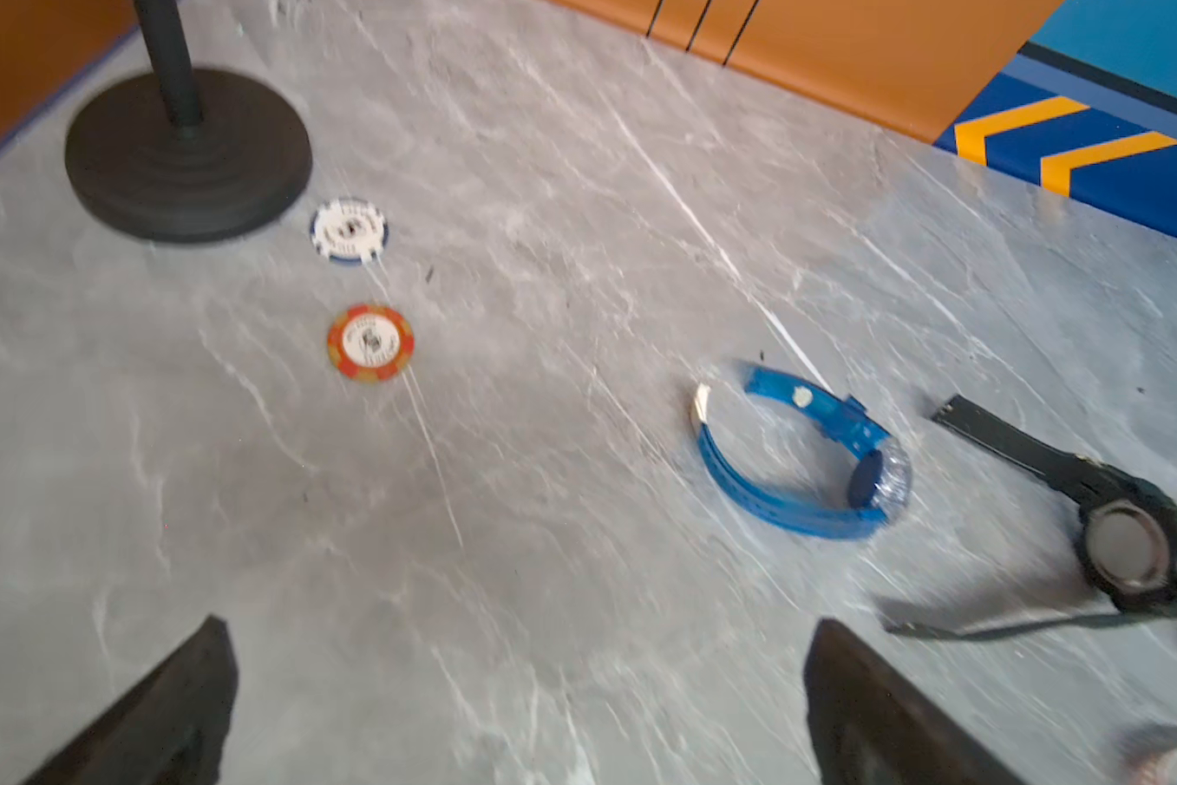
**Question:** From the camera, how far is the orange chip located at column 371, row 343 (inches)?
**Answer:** Relative to the camera, the orange chip located at column 371, row 343 sits at a depth of 10.9 inches.

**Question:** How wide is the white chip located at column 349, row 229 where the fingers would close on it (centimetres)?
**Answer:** The physical width of the white chip located at column 349, row 229 comes out to 3.9 centimetres.

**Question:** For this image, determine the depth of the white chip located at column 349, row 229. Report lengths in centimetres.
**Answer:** The white chip located at column 349, row 229 appears at a camera distance of 31.0 centimetres.

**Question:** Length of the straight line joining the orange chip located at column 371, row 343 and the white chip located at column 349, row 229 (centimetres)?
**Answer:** Straight-line distance, the orange chip located at column 371, row 343 to the white chip located at column 349, row 229: 6.8 centimetres.

